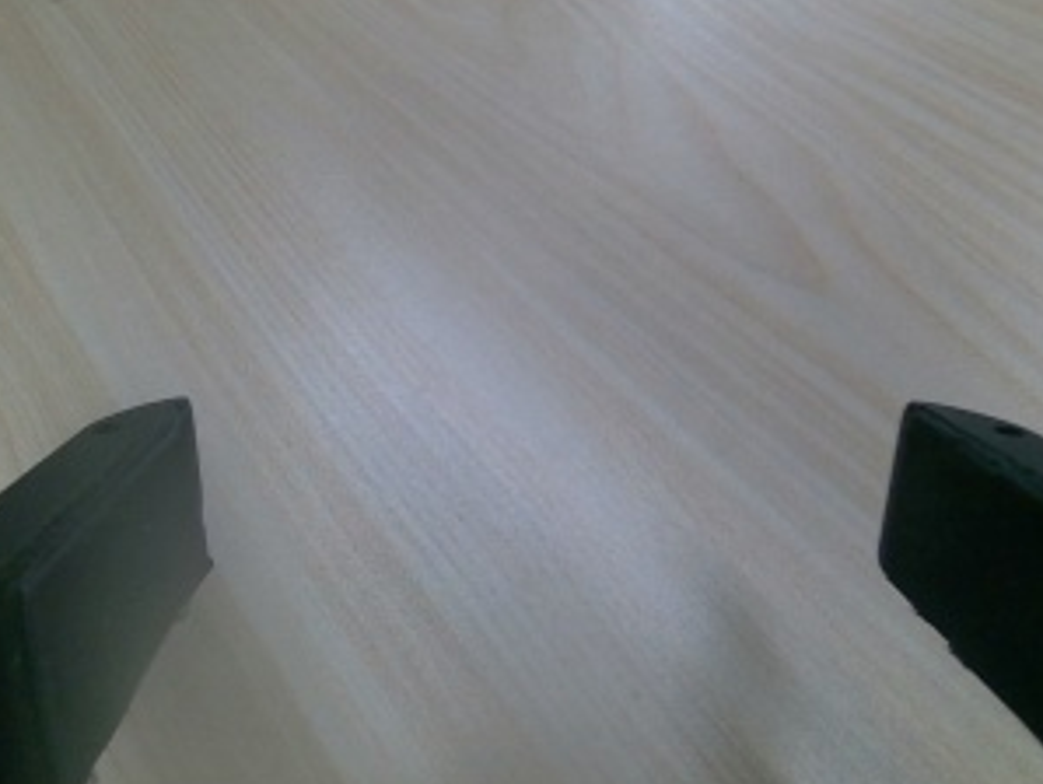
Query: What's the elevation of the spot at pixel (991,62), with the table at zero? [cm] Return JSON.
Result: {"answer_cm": 0.0}
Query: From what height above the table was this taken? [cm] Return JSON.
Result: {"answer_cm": 13.3}
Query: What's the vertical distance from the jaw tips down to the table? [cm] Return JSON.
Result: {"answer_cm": 3.1}
